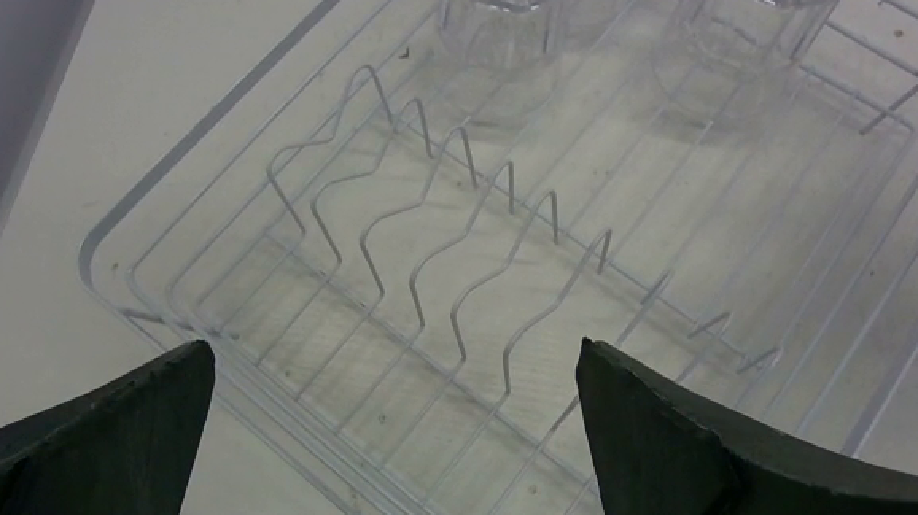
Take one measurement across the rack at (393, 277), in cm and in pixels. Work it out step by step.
Real size ≈ 37.3 cm
Edges: (343, 39), (786, 430)
Apparent size = √((786 - 343)² + (430 - 39)²) = 591 px
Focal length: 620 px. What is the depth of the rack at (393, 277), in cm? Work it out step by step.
Distance from the camera = focal length × real size / apparent size = 620 × 37.3 / 591 = 39.1 cm
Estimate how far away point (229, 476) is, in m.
0.349
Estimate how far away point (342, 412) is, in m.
0.357
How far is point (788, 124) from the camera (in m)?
0.404
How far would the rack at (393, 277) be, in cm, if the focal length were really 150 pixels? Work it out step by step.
Distance from the camera = focal length × real size / apparent size = 150 × 37.3 / 591 = 9.5 cm
